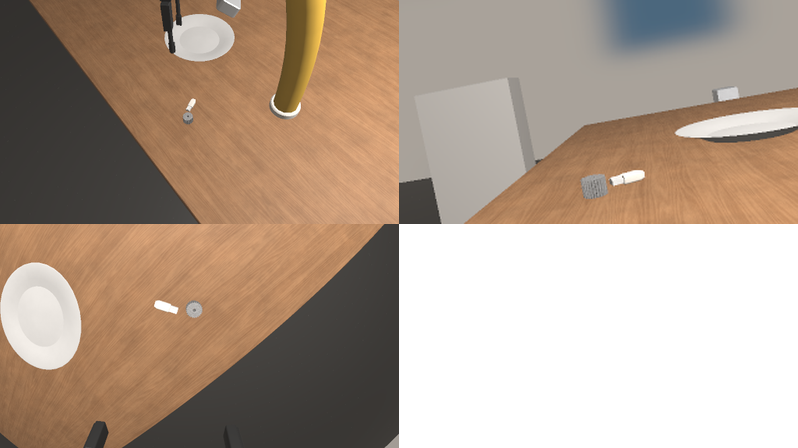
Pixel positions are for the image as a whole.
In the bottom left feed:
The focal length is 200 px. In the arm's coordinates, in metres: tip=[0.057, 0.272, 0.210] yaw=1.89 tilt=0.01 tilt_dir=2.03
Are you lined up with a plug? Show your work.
Plug: at (165, 307)
Spot straight below the gripper: (174, 317)
Error right in the image ≈ -0.017 m
Error up in the image ≈ 0.022 m
Image right, in the arm's axes = (cos(yaw), sin(yaw)) = (cos(1.89), sin(1.89)) = (-0.314, 0.949)
Image up, in the arm's axes = (-sin(yaw), cos(yaw)) = (-0.949, -0.314)
Move = error right × image right + error up × image up = -0.017 × (-0.314, 0.949) + 0.022 × (-0.949, -0.314) = (-0.016, -0.023) m
Target = tip + move = (0.057, 0.272) + (-0.016, -0.023) = (0.041, 0.249) m
Distance to move = √((-0.016)² + (-0.023)²) = 0.028 m
Lined up (within 0.02 m)? 0.028 ≥ 0.02, so no
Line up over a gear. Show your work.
Gear: at (194, 311)
Spot straight below the gripper: (174, 317)
Error right in the image ≈ 0.034 m
Error up in the image ≈ 0.017 m
Image right, in the arm's axes = (cos(yaw), sin(yaw)) = (cos(1.89), sin(1.89)) = (-0.314, 0.949)
Image up, in the arm's axes = (-sin(yaw), cos(yaw)) = (-0.949, -0.314)
Move = error right × image right + error up × image up = 0.034 × (-0.314, 0.949) + 0.017 × (-0.949, -0.314) = (-0.027, 0.027) m
Target = tip + move = (0.057, 0.272) + (-0.027, 0.027) = (0.030, 0.299) m
Distance to move = √((-0.027)² + 0.027²) = 0.038 m
Lined up before the move (within 0.02 m)? 0.038 ≥ 0.02, so no
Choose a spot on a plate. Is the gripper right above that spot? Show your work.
Plate: at (40, 316)
Spot straight below the gripper: (174, 317)
Error right in the image ≈ -0.305 m
Error up in the image ≈ 0.015 m
Image right, in the arm's axes = (cos(yaw), sin(yaw)) = (cos(1.89), sin(1.89)) = (-0.314, 0.949)
Image up, in the arm's axes = (-sin(yaw), cos(yaw)) = (-0.949, -0.314)
Move = error right × image right + error up × image up = -0.305 × (-0.314, 0.949) + 0.015 × (-0.949, -0.314) = (0.082, -0.294) m
Target = tip + move = (0.057, 0.272) + (0.082, -0.294) = (0.139, -0.022) m
Distance to move = √(0.082² + (-0.294)²) = 0.305 m
Lined up (within 0.02 m)? 0.305 ≥ 0.02, so no
